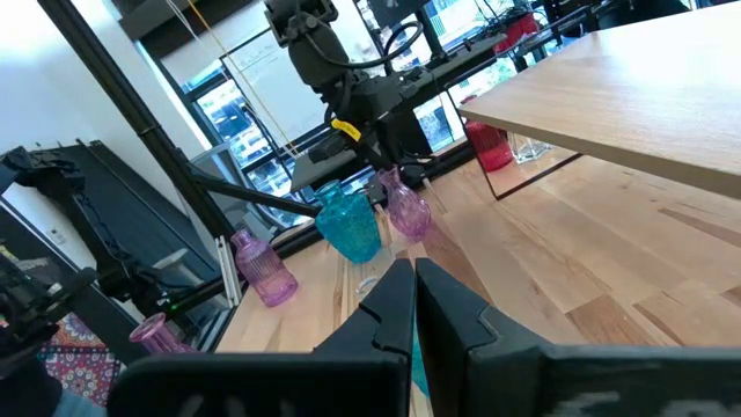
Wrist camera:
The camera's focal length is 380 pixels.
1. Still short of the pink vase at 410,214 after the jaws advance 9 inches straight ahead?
yes
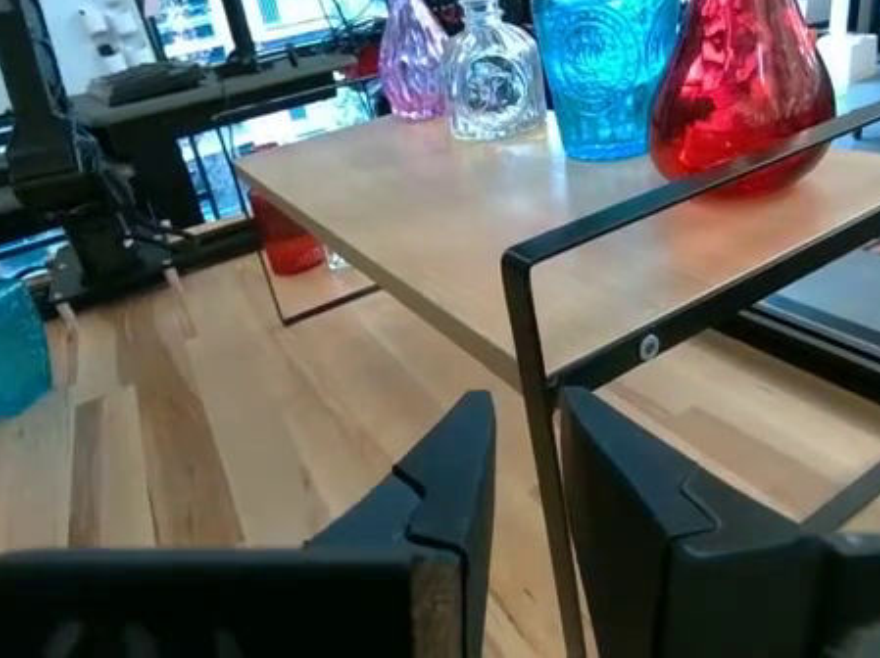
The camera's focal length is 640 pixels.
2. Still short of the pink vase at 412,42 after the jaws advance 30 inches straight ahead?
no
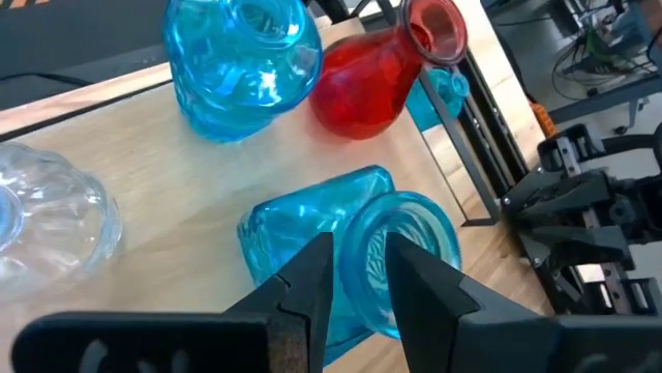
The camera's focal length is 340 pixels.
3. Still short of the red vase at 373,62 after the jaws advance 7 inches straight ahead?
no
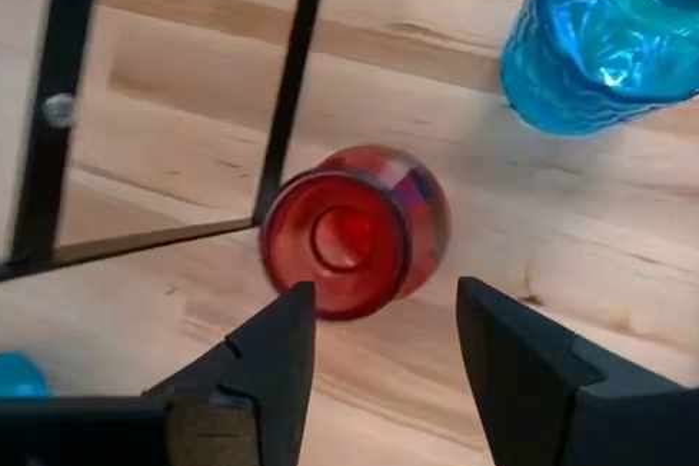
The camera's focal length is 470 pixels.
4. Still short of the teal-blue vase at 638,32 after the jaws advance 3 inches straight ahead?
no
